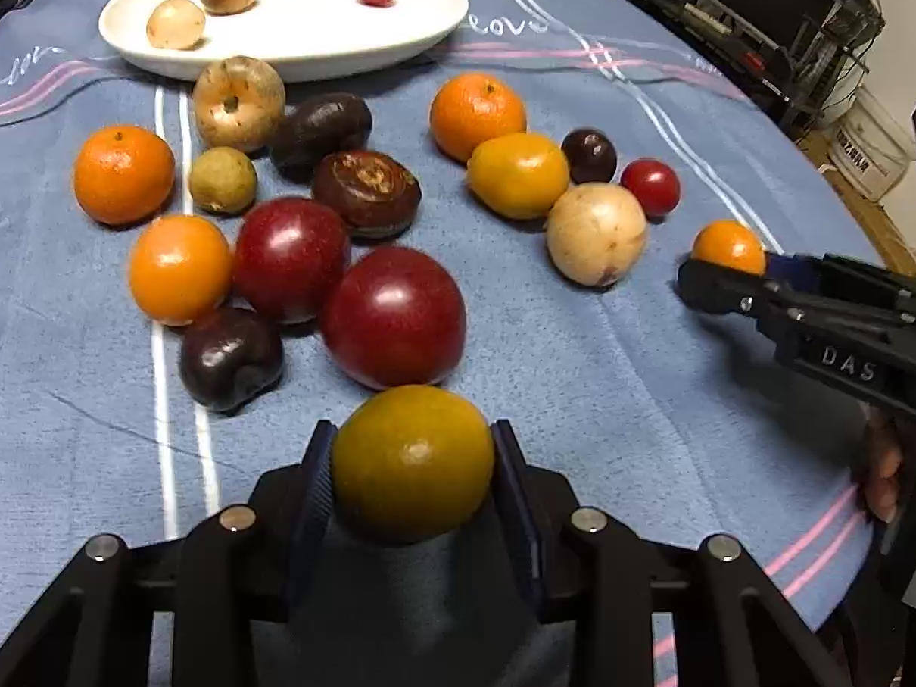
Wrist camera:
<question>Which horizontal direction does the orange fruit at pixel <123, 179> take toward the yellow round fruit at pixel <412, 459> in this image, right or left?</question>
<answer>Right</answer>
<question>Determine if the red fruit at pixel <392, 326> sits right or left of the orange fruit at pixel <123, 179> in the picture.</question>
<answer>Right</answer>
<question>Measured from the camera, is the white plate at pixel <320, 32> farther or closer than the yellow round fruit at pixel <412, 459>?</question>
<answer>Farther</answer>
<question>Direction check: does moving the white plate at pixel <320, 32> to the orange fruit at pixel <123, 179> mean going left or right in the image?</question>
<answer>Left</answer>
